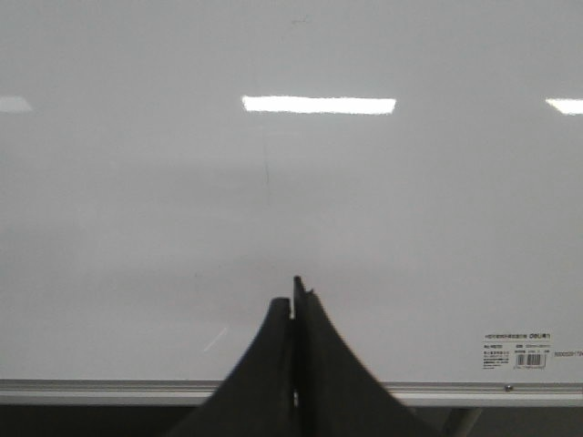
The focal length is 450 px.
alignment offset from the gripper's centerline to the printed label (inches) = right 7, down 6
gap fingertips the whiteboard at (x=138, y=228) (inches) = 9
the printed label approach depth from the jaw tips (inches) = 7
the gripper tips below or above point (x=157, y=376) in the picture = above
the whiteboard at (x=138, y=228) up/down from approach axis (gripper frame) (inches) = down 2
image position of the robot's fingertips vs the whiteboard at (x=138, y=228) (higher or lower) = lower
